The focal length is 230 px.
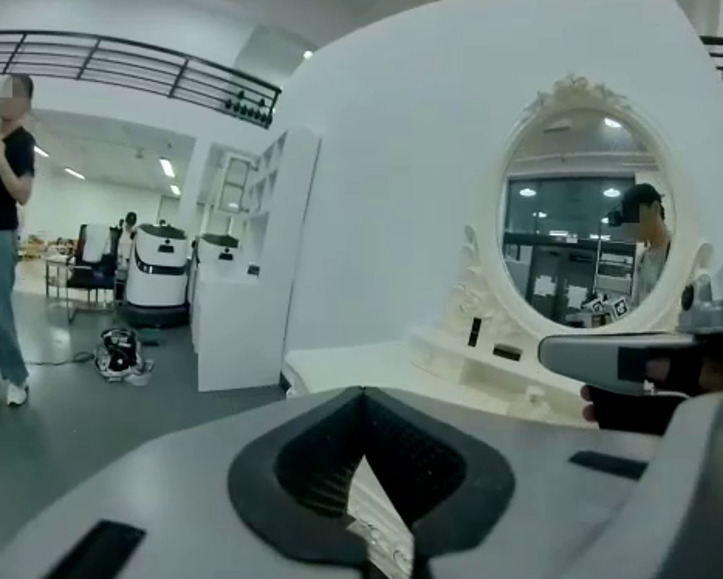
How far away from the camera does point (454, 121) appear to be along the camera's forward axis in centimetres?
71.0

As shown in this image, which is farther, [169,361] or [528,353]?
[169,361]

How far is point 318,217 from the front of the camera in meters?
1.42

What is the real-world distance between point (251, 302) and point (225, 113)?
284.0 centimetres

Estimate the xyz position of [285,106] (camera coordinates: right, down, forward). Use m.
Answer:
(-0.999, -2.380, 2.469)

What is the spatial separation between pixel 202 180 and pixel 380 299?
296.6 cm

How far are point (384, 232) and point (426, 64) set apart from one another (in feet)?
2.86

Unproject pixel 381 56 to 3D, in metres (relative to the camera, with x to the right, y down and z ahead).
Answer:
(0.126, -1.469, 1.084)

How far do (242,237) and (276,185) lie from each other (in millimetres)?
961

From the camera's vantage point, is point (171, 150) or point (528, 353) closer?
point (528, 353)

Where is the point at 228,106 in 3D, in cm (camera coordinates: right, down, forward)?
(-185.7, -251.2, 244.0)

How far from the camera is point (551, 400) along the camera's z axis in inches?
15.24

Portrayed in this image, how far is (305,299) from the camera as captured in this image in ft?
4.72

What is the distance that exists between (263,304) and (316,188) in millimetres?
857

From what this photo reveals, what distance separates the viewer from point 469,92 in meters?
0.66

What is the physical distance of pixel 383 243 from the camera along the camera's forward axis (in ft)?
3.13

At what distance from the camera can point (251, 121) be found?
2668 mm

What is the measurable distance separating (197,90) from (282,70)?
152.5cm

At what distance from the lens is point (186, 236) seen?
7.092 feet

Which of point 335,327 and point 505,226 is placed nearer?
point 505,226

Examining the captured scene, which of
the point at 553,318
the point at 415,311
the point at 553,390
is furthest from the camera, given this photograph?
the point at 415,311

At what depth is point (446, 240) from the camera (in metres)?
0.72

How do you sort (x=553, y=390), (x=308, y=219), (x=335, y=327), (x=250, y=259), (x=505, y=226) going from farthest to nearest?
(x=250, y=259) > (x=308, y=219) > (x=335, y=327) > (x=505, y=226) > (x=553, y=390)
